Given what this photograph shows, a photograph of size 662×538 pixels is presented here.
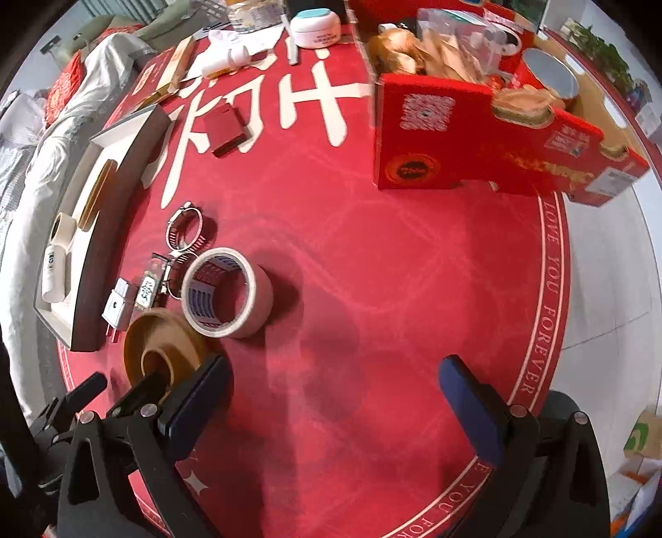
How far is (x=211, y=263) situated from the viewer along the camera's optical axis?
144 millimetres

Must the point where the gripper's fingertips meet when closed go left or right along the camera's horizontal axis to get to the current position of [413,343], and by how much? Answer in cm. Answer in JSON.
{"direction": "right", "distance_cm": 4.6}

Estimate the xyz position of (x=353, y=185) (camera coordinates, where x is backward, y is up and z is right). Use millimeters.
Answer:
(-168, 68, 14)

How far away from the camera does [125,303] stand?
0.159 m

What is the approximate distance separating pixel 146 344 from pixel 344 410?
0.147m

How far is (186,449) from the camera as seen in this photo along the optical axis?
63 mm

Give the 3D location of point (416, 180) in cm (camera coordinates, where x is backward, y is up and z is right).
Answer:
(-15.0, 6.7, 5.4)

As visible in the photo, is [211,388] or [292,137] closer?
[211,388]

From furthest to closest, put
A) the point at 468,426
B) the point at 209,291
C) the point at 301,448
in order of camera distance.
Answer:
1. the point at 209,291
2. the point at 301,448
3. the point at 468,426

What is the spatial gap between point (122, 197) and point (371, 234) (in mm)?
251

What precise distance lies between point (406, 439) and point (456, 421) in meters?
0.033

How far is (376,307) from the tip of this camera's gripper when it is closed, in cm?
3.9

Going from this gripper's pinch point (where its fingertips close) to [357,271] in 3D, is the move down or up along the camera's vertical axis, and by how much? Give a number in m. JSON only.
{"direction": "up", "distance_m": 0.043}

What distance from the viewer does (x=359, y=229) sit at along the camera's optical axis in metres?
0.161

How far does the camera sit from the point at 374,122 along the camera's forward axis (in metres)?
0.107

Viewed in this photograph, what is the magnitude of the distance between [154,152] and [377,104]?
0.265 metres

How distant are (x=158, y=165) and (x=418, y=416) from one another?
32.2 centimetres

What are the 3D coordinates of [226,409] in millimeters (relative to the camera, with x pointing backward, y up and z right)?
(-147, -85, -72)

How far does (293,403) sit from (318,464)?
46 millimetres

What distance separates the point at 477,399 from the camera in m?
0.074

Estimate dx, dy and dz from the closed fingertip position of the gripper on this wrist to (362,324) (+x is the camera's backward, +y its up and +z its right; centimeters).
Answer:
(-1.9, 1.2, 1.6)

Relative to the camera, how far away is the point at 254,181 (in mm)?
179

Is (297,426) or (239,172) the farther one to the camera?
(239,172)

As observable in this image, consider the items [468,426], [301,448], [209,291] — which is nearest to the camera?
[468,426]

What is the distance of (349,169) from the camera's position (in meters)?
0.171

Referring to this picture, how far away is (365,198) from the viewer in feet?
0.540

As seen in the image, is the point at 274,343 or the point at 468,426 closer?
the point at 468,426
